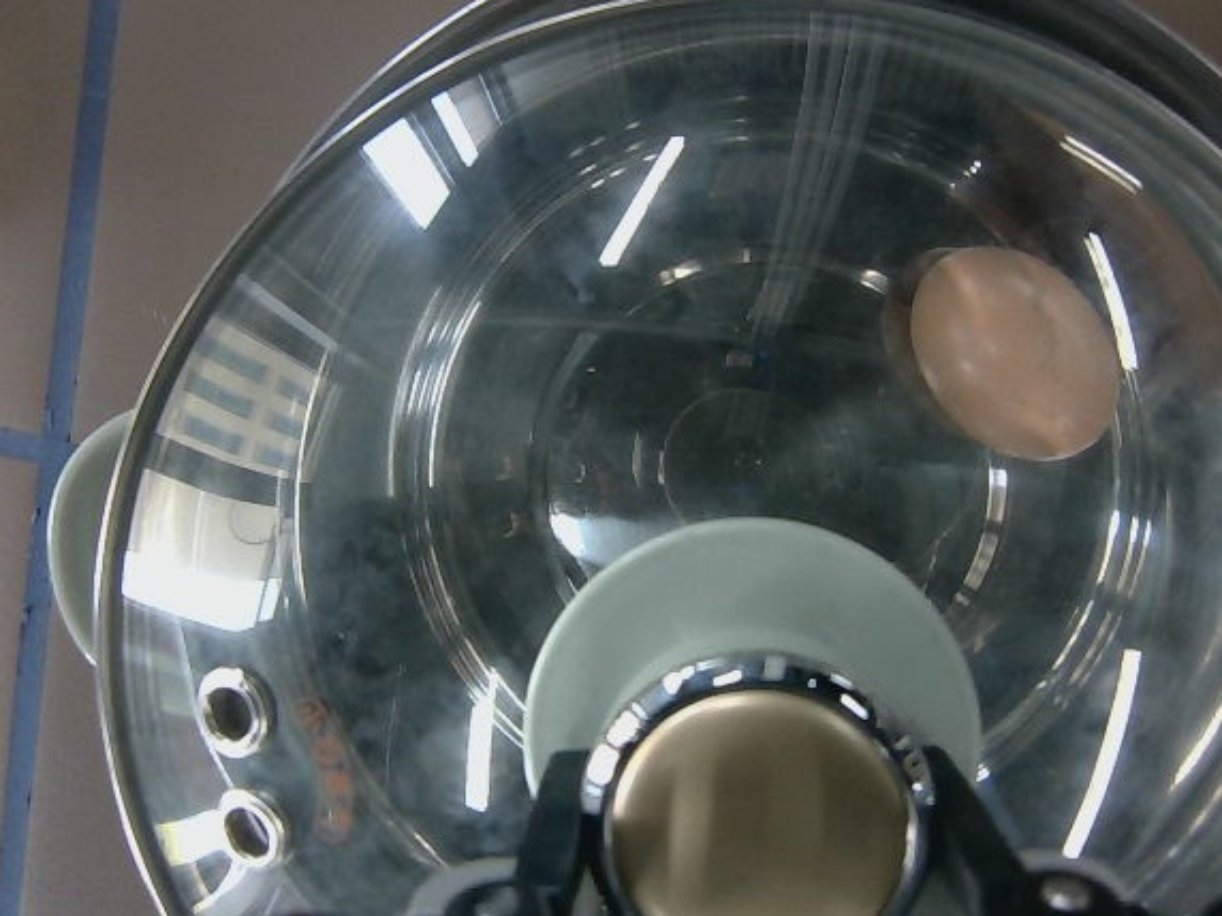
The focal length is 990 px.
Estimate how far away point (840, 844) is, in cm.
13.0
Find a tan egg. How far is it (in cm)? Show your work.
Pixel: (1015, 355)
Opposite edges: (930, 270), (1099, 439)
Size in the image = √((1099 − 930)² + (439 − 270)²) = 239 px
Actual size ≈ 5.8 cm
Distance = focal length × actual size / size in the image = 990 × 5.8 / 239 = 24.0 cm
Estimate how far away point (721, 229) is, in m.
0.240
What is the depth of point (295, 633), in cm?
20.6
